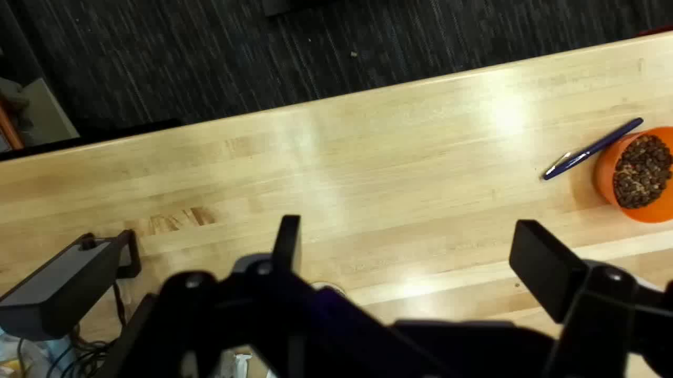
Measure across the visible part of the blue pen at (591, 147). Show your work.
Actual size ≈ 14.0 cm
Edge pixels: (543, 175), (642, 118)
Size in pixels = √((642 - 543)² + (175 - 118)²) = 114 px
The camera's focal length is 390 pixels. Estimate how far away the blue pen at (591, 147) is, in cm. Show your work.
Distance from the camera = focal length · actual size / size in pixels = 390 · 14.0 / 114 = 47.9 cm
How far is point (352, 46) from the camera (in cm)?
133.1
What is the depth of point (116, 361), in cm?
40.6
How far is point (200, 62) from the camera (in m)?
1.331
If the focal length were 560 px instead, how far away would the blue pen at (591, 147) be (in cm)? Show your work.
Distance from the camera = focal length · actual size / size in pixels = 560 · 14.0 / 114 = 68.8 cm
